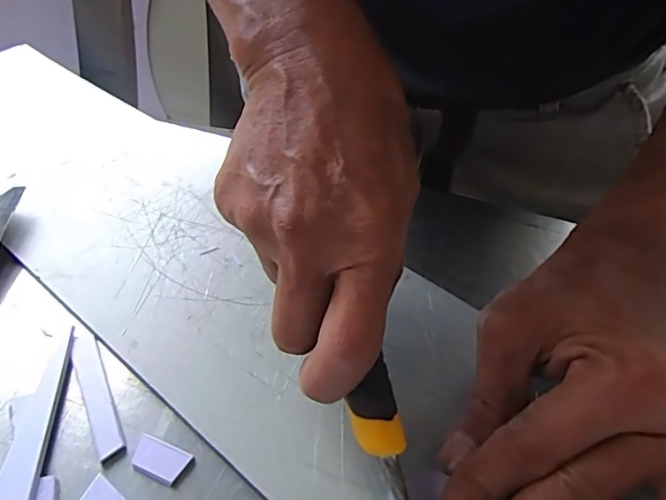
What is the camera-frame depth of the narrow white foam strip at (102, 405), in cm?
24.1
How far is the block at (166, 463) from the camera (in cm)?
22.0
